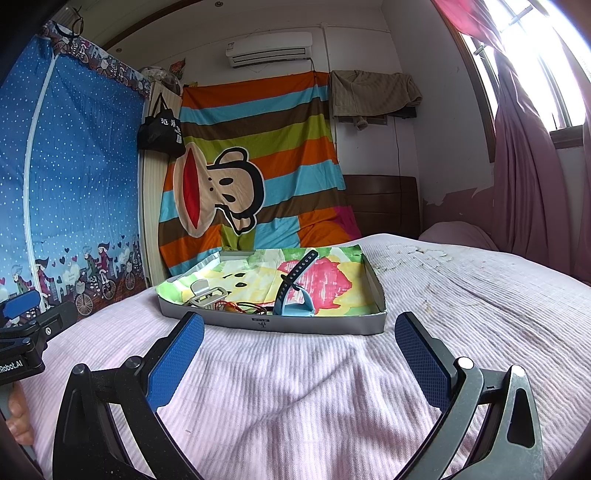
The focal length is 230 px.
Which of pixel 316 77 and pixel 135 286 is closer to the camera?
pixel 135 286

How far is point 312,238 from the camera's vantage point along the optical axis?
1.320 metres

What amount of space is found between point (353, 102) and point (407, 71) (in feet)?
2.313

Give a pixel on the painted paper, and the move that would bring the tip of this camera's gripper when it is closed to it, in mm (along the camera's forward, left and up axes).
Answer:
(331, 284), offset (283, -63, -29)

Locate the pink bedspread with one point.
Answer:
[295, 388]

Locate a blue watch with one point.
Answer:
(292, 295)

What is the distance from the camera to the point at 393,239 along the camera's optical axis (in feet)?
1.826

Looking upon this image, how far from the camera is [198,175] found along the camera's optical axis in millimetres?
1384

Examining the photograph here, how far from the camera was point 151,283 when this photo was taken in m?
1.218

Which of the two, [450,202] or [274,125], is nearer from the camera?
[450,202]

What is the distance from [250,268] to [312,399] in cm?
35.6

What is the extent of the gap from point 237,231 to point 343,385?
4.328 feet

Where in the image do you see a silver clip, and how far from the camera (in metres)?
(207, 294), 0.331 metres

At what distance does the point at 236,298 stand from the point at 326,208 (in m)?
1.212

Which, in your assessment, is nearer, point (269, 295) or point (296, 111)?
point (269, 295)

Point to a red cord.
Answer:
[236,306]

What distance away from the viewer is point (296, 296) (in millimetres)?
378

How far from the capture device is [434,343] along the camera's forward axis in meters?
0.073

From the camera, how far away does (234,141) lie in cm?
154.4

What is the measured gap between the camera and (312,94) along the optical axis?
1572mm

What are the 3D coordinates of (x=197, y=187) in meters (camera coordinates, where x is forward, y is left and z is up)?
(1.368, 0.660, 0.412)

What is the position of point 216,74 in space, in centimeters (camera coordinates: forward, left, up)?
(161.6, 78.7, 170.4)

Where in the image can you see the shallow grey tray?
[325,324]
